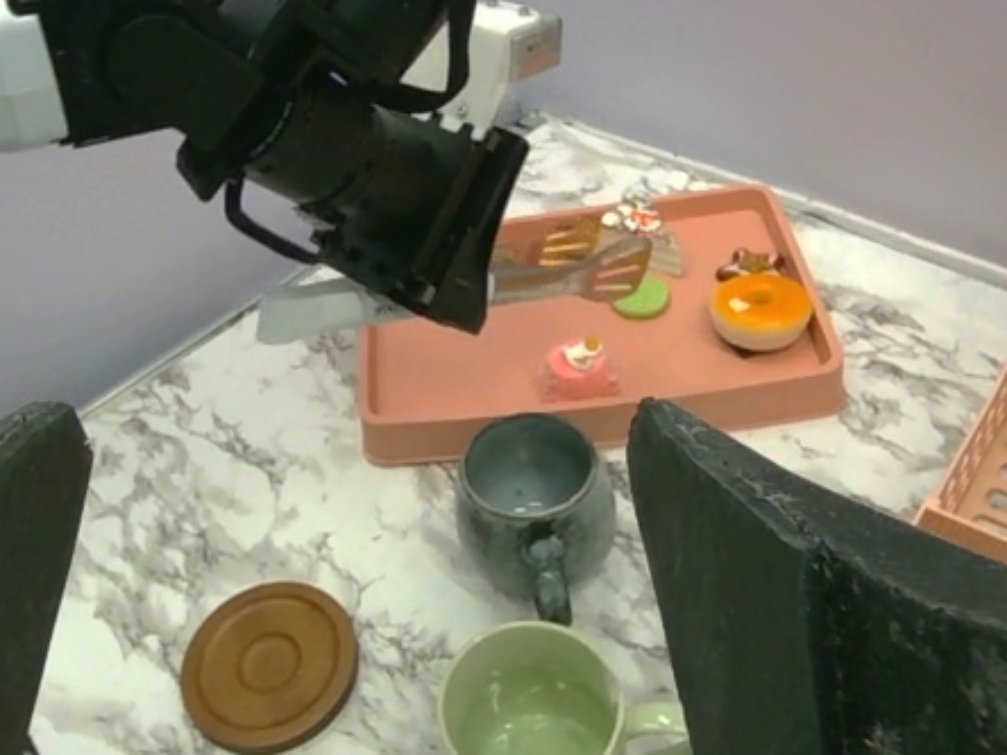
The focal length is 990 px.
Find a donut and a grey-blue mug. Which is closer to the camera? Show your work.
Donut: at (758, 307), depth: about 69.3 cm
Grey-blue mug: at (531, 484), depth: about 58.1 cm
Compare the depths: 58.1 < 69.3
Closer: grey-blue mug
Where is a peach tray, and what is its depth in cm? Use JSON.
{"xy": [443, 379], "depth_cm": 74.1}
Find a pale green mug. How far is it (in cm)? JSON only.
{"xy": [545, 722], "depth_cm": 51.4}
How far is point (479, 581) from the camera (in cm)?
62.0
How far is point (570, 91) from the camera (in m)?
1.004
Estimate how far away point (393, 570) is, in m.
0.638
